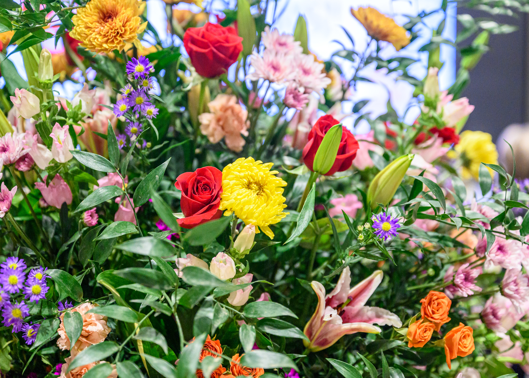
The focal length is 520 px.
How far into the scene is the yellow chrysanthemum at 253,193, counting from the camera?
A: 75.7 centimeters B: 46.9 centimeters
B
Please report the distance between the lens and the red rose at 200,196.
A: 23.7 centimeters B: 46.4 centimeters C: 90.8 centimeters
B
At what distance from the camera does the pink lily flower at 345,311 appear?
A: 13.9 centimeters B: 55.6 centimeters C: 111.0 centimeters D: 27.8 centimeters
B
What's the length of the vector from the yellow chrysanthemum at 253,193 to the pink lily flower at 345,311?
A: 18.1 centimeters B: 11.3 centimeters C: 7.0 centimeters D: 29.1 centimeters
A
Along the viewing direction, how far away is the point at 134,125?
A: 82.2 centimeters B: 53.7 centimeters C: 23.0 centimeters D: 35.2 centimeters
B
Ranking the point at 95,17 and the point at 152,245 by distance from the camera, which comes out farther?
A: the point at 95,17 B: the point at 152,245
A
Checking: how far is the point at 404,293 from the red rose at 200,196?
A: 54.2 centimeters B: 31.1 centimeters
B
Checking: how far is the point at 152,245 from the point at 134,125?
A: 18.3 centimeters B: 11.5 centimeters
A
